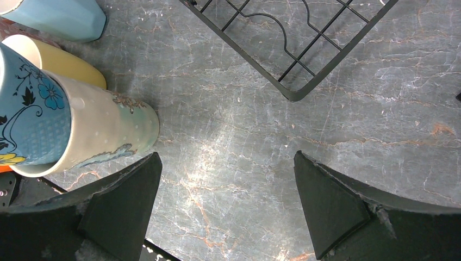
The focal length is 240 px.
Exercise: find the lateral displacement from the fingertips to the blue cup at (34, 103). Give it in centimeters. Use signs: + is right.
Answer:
-12.7
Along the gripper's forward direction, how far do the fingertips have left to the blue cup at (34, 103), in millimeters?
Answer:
29
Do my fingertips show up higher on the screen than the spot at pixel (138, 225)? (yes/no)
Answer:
yes
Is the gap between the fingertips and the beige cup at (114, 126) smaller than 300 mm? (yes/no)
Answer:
yes
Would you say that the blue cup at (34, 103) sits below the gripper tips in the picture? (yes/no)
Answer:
no
